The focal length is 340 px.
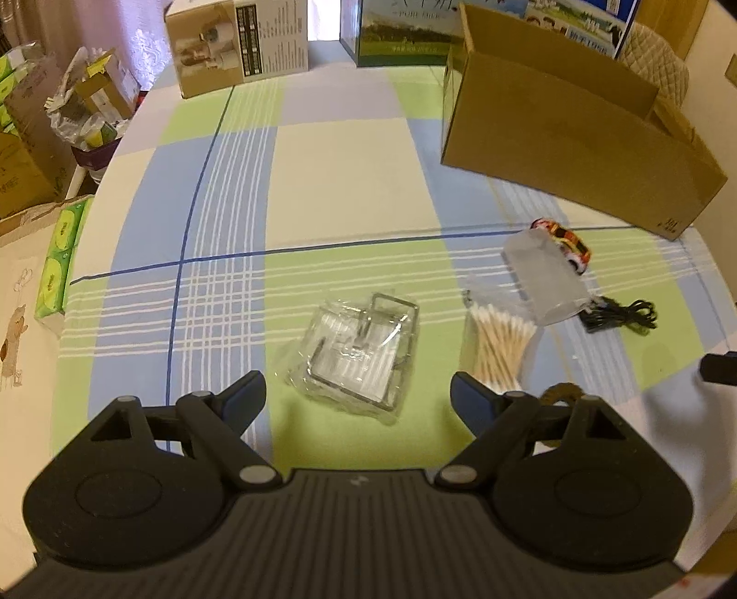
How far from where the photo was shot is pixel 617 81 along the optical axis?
32.0cm

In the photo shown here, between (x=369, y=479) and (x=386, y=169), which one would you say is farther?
(x=386, y=169)

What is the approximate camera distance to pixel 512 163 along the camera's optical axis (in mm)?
299

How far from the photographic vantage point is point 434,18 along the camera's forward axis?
366 mm

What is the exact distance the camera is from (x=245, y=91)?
1.256 ft

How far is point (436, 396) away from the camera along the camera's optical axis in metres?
0.217

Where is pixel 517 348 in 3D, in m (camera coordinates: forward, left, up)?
(0.223, -0.111, -0.038)

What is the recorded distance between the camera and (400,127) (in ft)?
1.156

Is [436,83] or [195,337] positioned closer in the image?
[195,337]

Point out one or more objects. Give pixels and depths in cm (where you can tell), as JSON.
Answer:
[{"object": "orange toy car", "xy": [564, 242], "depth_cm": 26.6}, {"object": "coiled black cable", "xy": [619, 316]}, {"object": "open cardboard box", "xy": [566, 124], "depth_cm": 23.8}, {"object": "clear plastic case", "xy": [545, 281]}, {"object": "small printed box", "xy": [235, 44], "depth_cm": 33.4}]

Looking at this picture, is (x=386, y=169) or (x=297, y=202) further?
(x=386, y=169)

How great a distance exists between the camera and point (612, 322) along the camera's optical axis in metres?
0.243

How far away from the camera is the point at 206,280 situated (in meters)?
0.251

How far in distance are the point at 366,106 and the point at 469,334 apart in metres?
0.296

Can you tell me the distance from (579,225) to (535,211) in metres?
0.056

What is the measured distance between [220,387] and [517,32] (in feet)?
1.707

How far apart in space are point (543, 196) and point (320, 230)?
0.771 ft

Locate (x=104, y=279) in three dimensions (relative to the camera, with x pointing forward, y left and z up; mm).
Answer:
(244, 227, 13)
